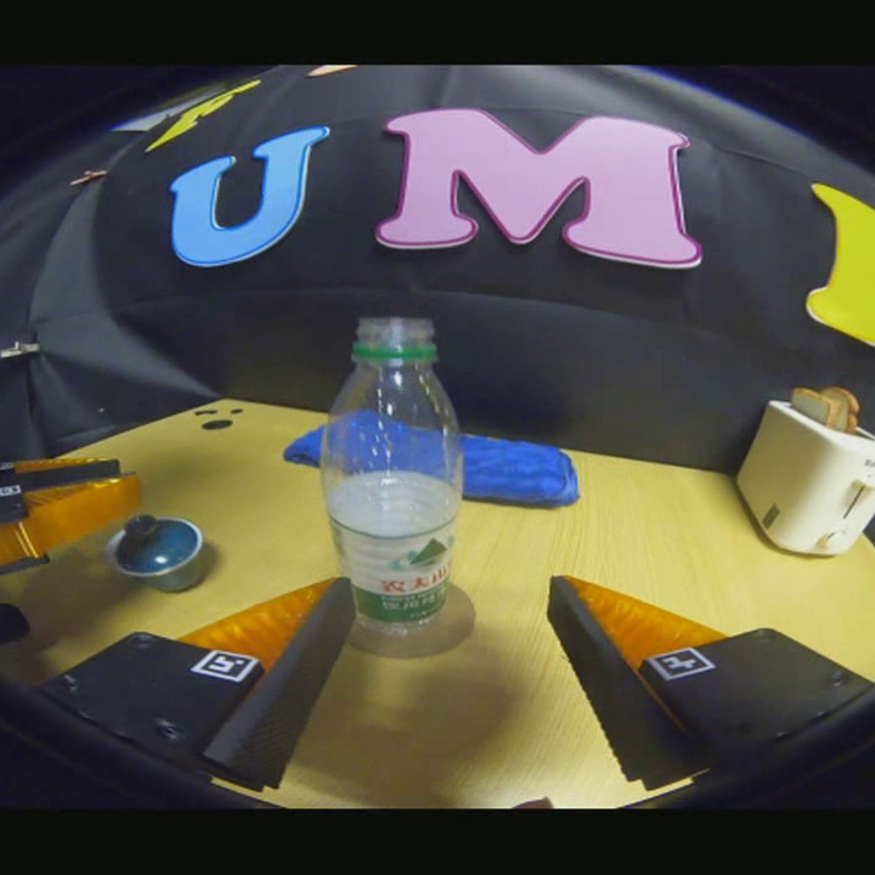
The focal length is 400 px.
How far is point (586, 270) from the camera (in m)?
0.425
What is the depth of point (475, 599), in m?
0.289
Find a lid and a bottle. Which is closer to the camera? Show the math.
Lid: pixel (153, 545), depth ≈ 24.8 cm
Bottle: pixel (391, 457), depth ≈ 16.3 cm
Depths: 16.3 < 24.8
Closer: bottle
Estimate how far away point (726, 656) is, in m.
0.071
